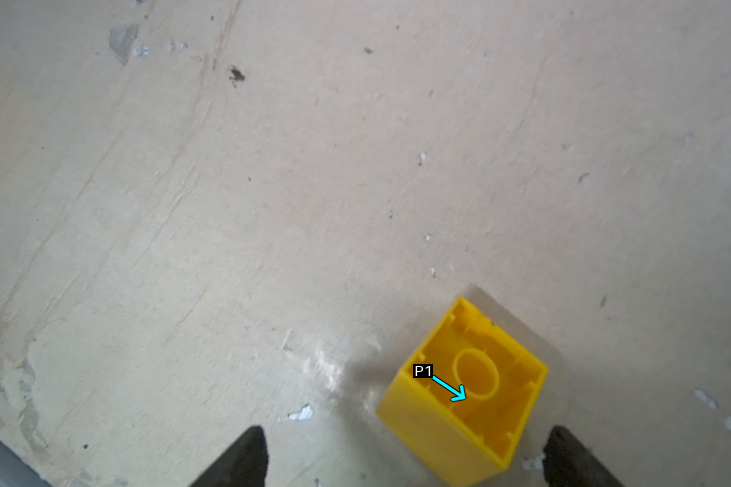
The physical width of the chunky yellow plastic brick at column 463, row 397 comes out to 3 cm.
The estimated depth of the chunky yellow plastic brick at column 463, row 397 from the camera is 9 cm.
